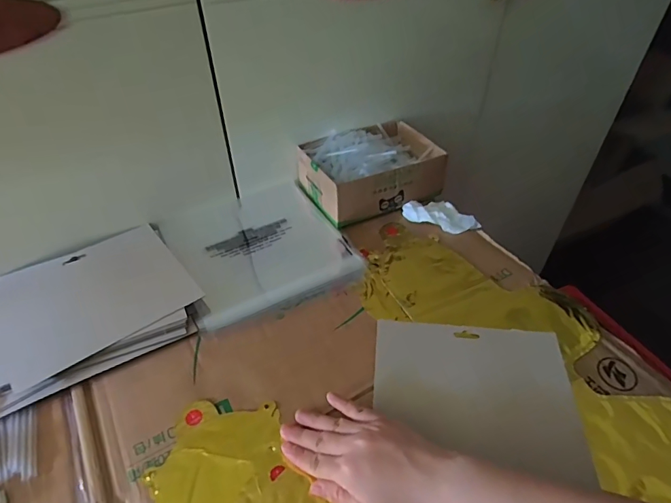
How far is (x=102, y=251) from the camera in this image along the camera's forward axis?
0.56 m

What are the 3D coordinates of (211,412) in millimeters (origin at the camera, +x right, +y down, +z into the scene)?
(-118, 153, 418)

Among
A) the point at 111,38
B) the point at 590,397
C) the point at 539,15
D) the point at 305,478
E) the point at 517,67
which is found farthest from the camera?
the point at 517,67

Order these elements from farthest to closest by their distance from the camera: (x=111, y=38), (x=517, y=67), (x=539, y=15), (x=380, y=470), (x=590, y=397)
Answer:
(x=517, y=67), (x=539, y=15), (x=111, y=38), (x=590, y=397), (x=380, y=470)

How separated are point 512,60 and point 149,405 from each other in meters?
1.15

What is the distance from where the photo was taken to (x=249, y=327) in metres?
0.49

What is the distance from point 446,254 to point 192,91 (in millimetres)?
510

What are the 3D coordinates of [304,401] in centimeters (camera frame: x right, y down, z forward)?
(-3.0, 14.4, 42.1)

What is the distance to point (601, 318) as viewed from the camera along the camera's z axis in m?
0.83

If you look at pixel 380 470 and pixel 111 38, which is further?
pixel 111 38

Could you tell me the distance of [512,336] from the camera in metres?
0.47

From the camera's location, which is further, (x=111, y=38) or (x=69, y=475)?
(x=111, y=38)

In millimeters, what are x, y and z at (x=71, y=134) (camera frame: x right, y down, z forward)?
(-393, -174, 659)

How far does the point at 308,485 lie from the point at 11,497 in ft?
0.80

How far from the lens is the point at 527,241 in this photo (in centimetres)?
134.3

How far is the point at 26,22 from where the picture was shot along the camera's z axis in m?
0.41

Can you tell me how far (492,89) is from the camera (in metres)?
1.22

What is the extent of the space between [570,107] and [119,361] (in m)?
1.17

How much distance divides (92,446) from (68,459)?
0.79 inches

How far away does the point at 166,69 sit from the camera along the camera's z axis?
713 mm

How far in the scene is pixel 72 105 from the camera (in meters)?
0.65

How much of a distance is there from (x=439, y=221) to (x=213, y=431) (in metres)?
0.39

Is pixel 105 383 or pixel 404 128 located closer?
pixel 105 383
